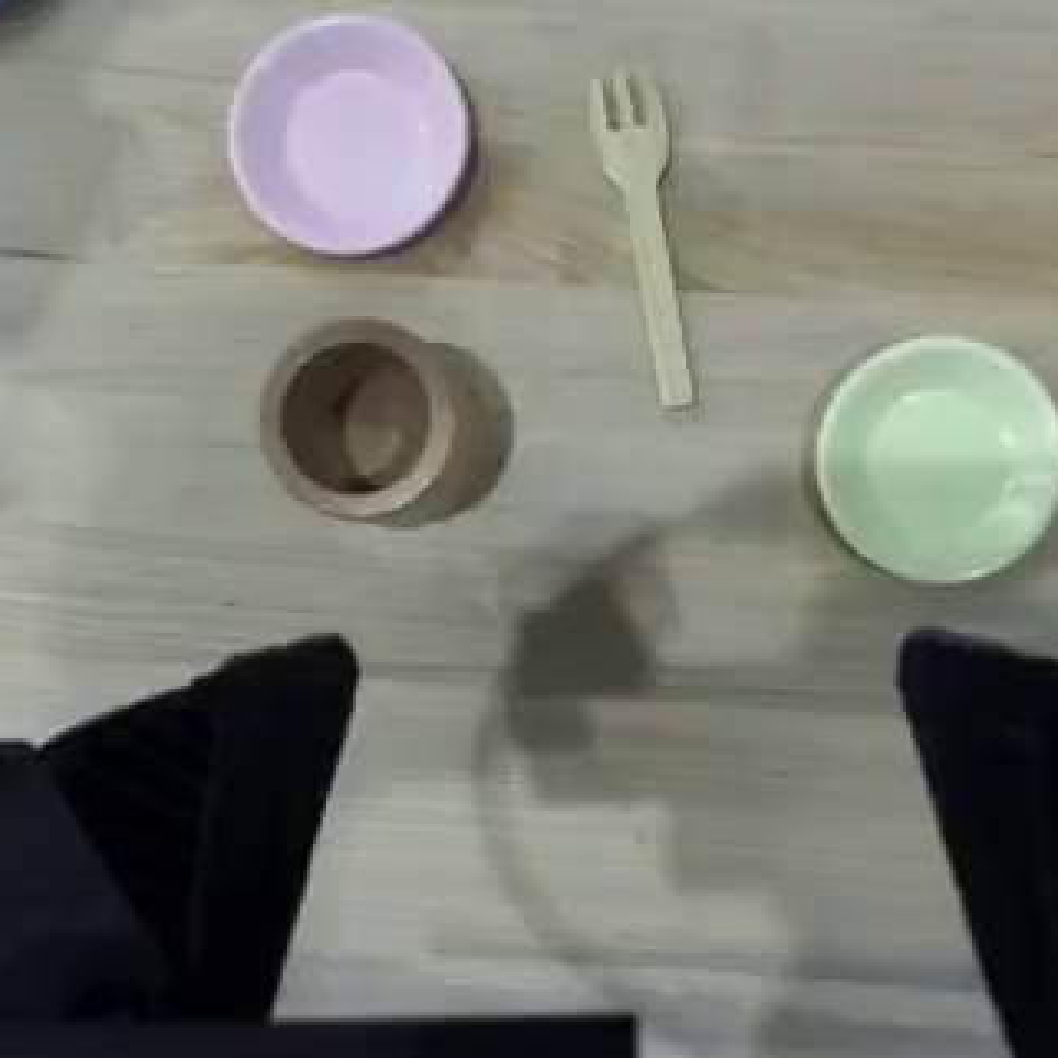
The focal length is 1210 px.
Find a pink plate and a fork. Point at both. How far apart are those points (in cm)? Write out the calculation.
Pink plate: at (351, 113), depth ≈ 40.0 cm
Fork: at (627, 117), depth ≈ 39.8 cm
Gap across the image ≈ 9.2 cm
Depth gap = 40.0 - 39.8 = 0.2 cm
Total distance = sqrt(gap across the image^2 + depth gap^2) = sqrt(9.2^2 + 0.2^2) = 9.2 cm
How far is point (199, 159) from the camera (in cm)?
40.7
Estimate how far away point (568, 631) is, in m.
0.40
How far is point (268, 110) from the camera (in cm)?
39.6
